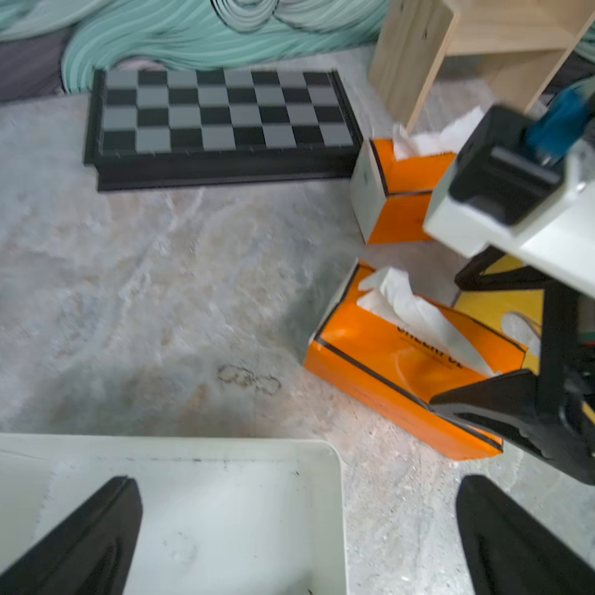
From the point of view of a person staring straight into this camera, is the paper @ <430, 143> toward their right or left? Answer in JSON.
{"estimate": "left"}
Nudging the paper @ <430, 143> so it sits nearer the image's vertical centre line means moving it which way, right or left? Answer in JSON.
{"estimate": "left"}
